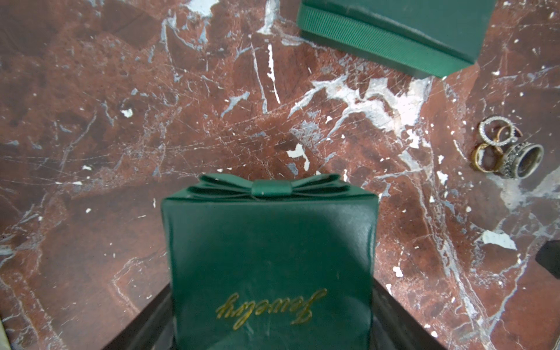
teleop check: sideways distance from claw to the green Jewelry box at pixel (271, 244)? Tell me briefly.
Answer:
Probably 0.3cm to the left.
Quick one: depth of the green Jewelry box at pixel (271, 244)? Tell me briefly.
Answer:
Estimated at 7.6cm.
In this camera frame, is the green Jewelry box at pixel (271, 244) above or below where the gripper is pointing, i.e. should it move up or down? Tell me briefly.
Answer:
Shift up.
